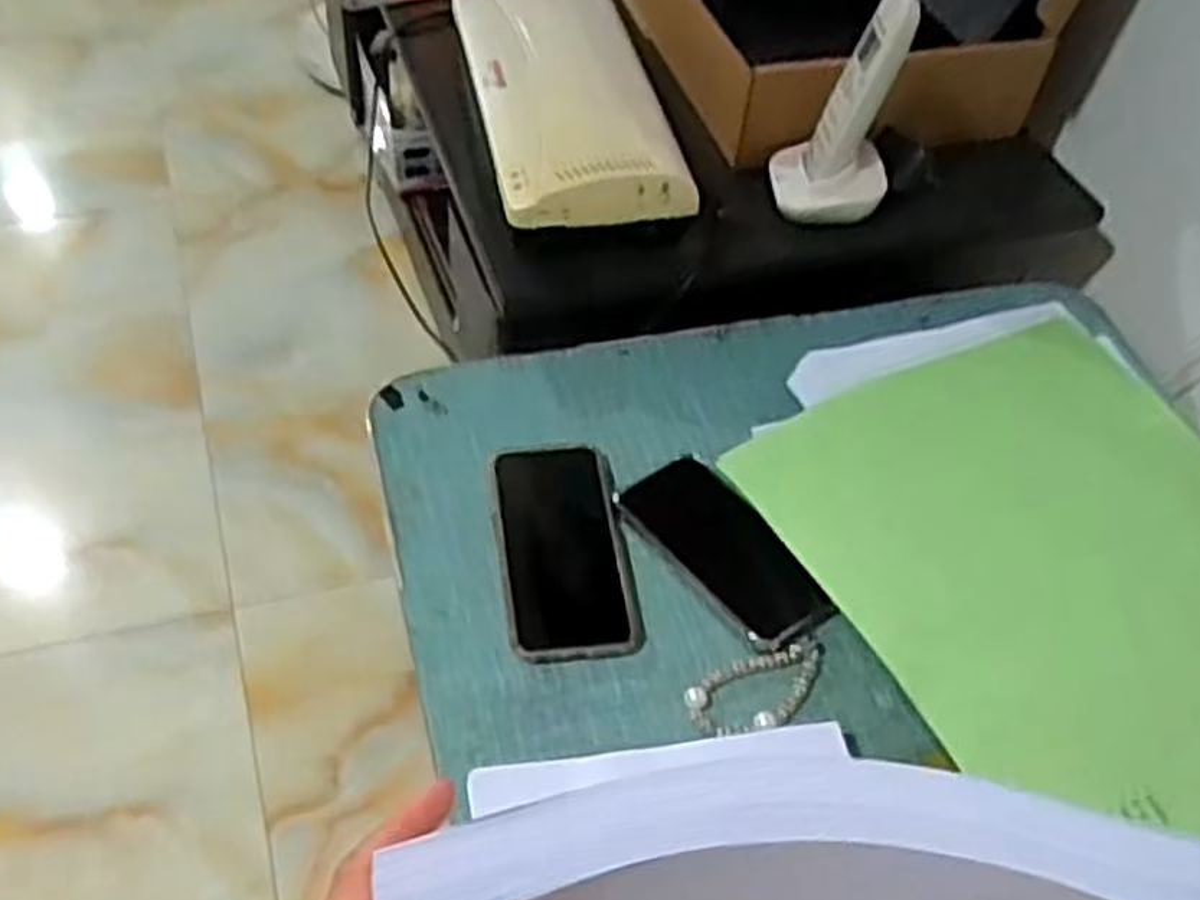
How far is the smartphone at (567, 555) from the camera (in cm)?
69.6
